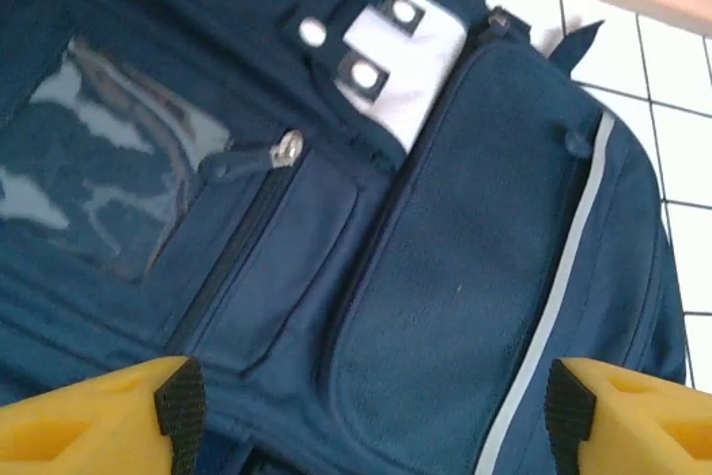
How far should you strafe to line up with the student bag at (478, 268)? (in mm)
54 mm right or so.
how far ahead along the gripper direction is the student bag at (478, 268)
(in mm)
158 mm.
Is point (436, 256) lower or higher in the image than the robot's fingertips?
In the image, point (436, 256) appears higher than the robot's fingertips.
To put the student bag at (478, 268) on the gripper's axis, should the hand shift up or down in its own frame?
Go down.
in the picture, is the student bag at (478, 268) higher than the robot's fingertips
Yes.
